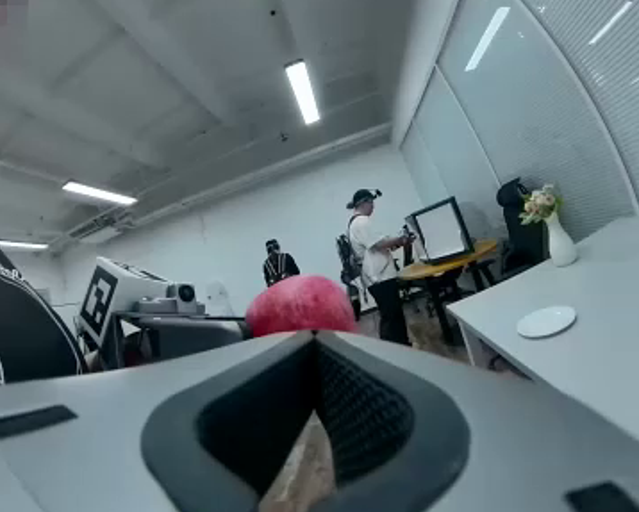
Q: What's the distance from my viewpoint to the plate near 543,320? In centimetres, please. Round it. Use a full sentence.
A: The depth at the plate near 543,320 is 60 centimetres.
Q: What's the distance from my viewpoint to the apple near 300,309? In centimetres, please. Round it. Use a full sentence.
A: The depth at the apple near 300,309 is 16 centimetres.
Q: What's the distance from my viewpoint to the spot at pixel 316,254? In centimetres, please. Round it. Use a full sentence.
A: The depth at the spot at pixel 316,254 is 450 centimetres.
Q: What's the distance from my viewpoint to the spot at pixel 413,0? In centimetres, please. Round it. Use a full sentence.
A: The depth at the spot at pixel 413,0 is 162 centimetres.
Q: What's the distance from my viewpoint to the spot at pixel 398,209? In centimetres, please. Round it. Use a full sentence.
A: The depth at the spot at pixel 398,209 is 424 centimetres.
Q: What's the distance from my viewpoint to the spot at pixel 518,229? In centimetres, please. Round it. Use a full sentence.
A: The depth at the spot at pixel 518,229 is 163 centimetres.
